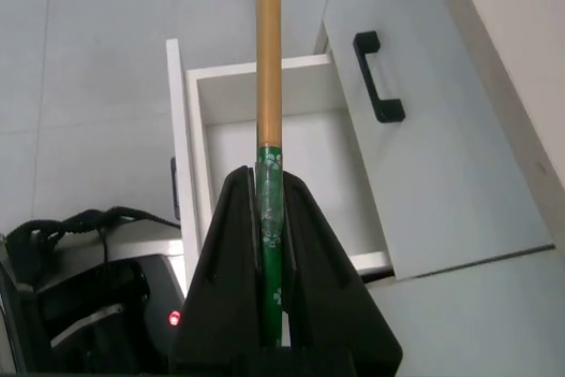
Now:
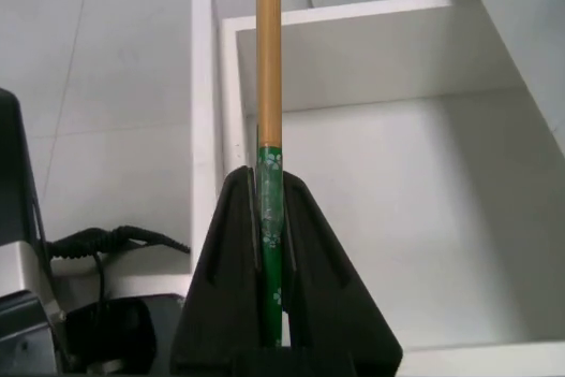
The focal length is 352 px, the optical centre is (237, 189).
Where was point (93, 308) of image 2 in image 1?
[100, 268]
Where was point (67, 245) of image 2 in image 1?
[73, 223]
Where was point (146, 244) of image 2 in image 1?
[134, 219]
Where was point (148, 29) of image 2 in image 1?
[114, 27]
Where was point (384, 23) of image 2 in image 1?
[290, 71]
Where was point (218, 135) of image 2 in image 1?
[189, 154]
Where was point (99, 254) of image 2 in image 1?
[101, 229]
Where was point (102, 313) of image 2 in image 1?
[107, 271]
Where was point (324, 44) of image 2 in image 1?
[254, 83]
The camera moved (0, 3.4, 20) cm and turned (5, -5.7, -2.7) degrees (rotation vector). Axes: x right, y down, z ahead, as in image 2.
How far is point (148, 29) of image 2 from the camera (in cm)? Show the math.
In image 1: (114, 27)
Lens distortion: small
Corrected for the turn = (114, 27) rotated by (-5, 5.7, 2.7) degrees = (162, 62)
Parallax in y = 62 - 29 = 33 px
Pixels from centre = 62 - 189 = -127 px
Depth = (focal length * move down - pixels from centre * move ahead) / parallax = (352 * 3.4 - (-127) * 20) / 33 = (1196.8 - (-2540)) / 33 = 3736.8 / 33 = 113.2 cm
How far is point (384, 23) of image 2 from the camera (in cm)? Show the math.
In image 1: (290, 71)
Lens distortion: small
Corrected for the turn = (290, 71) rotated by (-5, 5.7, 2.7) degrees = (330, 106)
Parallax in y = 106 - 23 = 83 px
Pixels from centre = 106 - 189 = -83 px
Depth = (focal length * move down - pixels from centre * move ahead) / parallax = (352 * 3.4 - (-83) * 20) / 83 = (1196.8 - (-1660)) / 83 = 2856.8 / 83 = 34.4 cm
